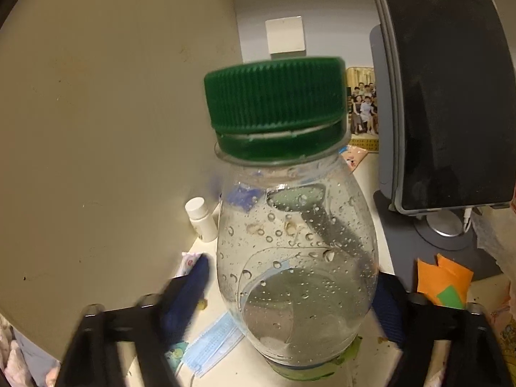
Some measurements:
First claim: the blue face mask is closer to the camera than the small white pill bottle located at x=200, y=219. Second claim: the small white pill bottle located at x=200, y=219 is closer to the camera than the blue face mask. Which should be rejected, the first claim or the second claim? Answer: The second claim.
If a cord tied at the lens exactly reached the blue face mask, would it be too short for the green ribbed cap located at x=276, y=99? Answer: No.
